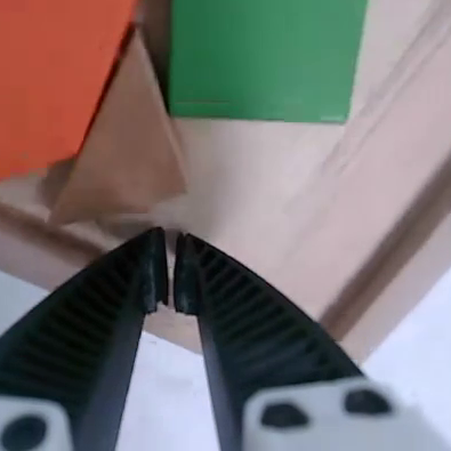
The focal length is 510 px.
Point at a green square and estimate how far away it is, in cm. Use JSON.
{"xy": [267, 17], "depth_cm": 9.8}
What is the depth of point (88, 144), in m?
0.111
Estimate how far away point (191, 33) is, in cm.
10.0
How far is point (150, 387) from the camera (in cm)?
14.6
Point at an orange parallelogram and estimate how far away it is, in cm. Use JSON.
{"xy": [46, 63], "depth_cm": 10.1}
